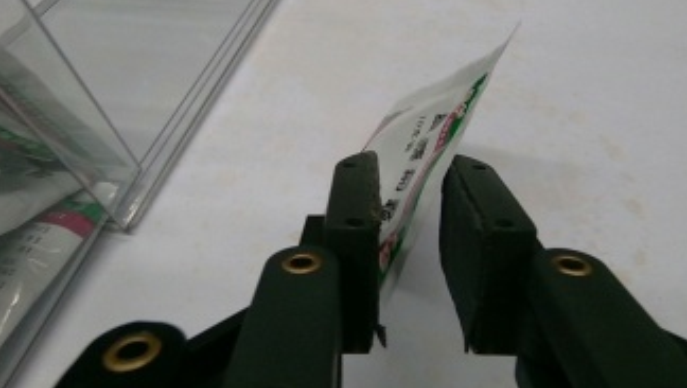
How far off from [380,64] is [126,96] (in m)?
0.128

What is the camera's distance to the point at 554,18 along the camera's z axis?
9.44 inches

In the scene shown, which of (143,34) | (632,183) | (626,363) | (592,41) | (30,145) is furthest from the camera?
(143,34)

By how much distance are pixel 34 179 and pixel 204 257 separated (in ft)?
0.198

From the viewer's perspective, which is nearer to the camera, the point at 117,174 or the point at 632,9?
the point at 117,174

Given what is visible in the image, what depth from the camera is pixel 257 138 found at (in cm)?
20.8

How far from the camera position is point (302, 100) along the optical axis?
0.220 m

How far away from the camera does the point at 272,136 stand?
8.17 inches

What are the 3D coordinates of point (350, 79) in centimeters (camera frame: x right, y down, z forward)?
(0.4, -5.6, 22.5)

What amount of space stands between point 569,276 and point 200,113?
7.37 inches

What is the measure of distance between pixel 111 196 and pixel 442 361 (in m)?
0.128

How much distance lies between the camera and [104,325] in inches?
6.39

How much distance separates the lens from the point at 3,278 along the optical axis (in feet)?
0.503

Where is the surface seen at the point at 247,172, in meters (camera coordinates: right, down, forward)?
(-0.040, -0.009, 0.196)

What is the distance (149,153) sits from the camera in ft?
0.664

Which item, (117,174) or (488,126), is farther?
(488,126)

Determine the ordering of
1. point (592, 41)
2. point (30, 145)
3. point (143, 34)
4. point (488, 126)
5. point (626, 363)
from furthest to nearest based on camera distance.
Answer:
point (143, 34) → point (592, 41) → point (488, 126) → point (30, 145) → point (626, 363)

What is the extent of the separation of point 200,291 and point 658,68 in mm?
226

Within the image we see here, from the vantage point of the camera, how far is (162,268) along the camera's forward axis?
0.569 ft

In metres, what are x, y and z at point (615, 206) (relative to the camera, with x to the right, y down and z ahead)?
(0.103, 0.005, 0.167)

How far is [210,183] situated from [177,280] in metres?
0.044

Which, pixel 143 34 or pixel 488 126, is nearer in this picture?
pixel 488 126

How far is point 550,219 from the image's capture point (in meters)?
0.167
